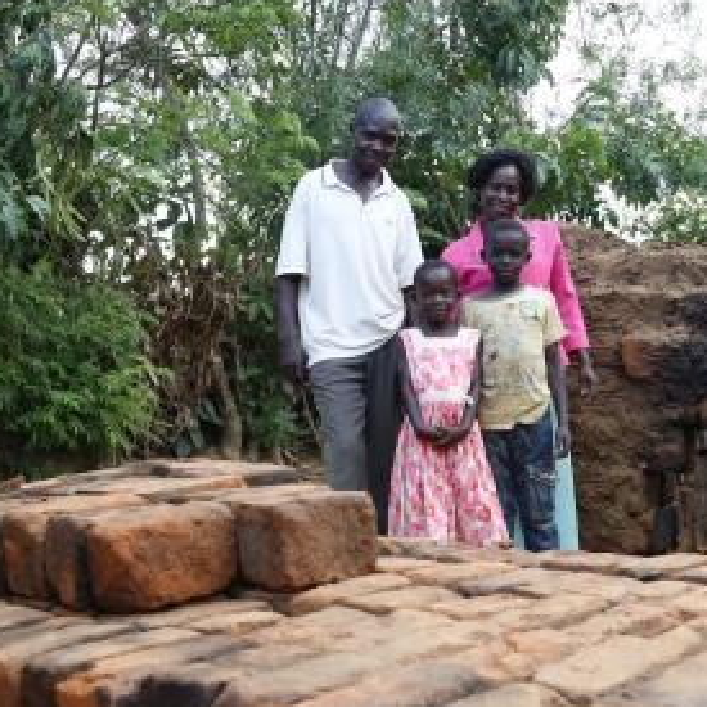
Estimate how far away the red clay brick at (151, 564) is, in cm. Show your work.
Edge pixels: (85, 557), (237, 557)
Physical size ~ 30.2 cm
Apparent size = 237 - 85 = 152 px
Focal length ~ 1140 px
Distance = focal length * physical size / apparent size = 1140 * 30.2 / 152 = 226.5 cm
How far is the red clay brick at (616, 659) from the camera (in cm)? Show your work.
Edge pixels: (551, 689), (692, 629)
Physical size ~ 23.2 cm
Apparent size = sqrt((692 - 551)**2 + (689 - 629)**2) = 153 px
Distance = focal length * physical size / apparent size = 1140 * 23.2 / 153 = 172.9 cm
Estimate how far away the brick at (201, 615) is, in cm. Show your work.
Edge pixels: (130, 618), (272, 610)
Physical size ~ 27.8 cm
Apparent size = sqrt((272 - 130)**2 + (618 - 610)**2) = 142 px
Distance = focal length * physical size / apparent size = 1140 * 27.8 / 142 = 223.2 cm
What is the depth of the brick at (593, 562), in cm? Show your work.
Edge pixels: (536, 556), (632, 564)
Physical size ~ 22.4 cm
Apparent size = sqrt((632 - 536)**2 + (564 - 556)**2) = 96 px
Distance = focal length * physical size / apparent size = 1140 * 22.4 / 96 = 266.0 cm
